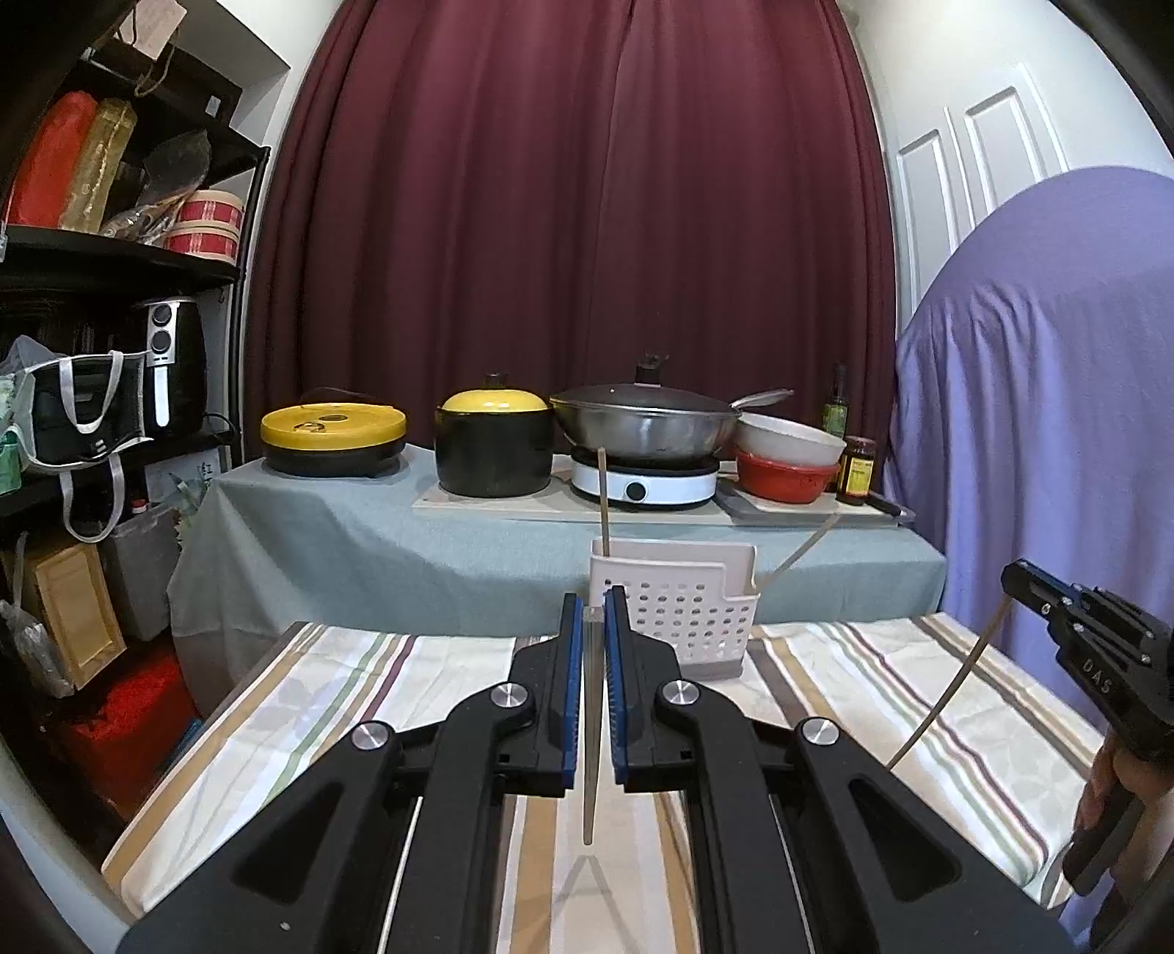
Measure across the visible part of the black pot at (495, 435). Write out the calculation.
Actual size ≈ 20.5 cm
Edges: (435, 436), (554, 436)
Apparent size = 554 - 435 = 119 px
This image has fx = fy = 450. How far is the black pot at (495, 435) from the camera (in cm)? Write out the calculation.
Depth = focal length × actual size / apparent size = 450 × 20.5 / 119 = 77.5 cm
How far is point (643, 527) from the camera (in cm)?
67.5
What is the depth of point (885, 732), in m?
0.351
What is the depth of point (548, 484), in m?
0.827
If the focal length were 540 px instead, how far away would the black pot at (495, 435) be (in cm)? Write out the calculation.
Depth = focal length × actual size / apparent size = 540 × 20.5 / 119 = 93.0 cm
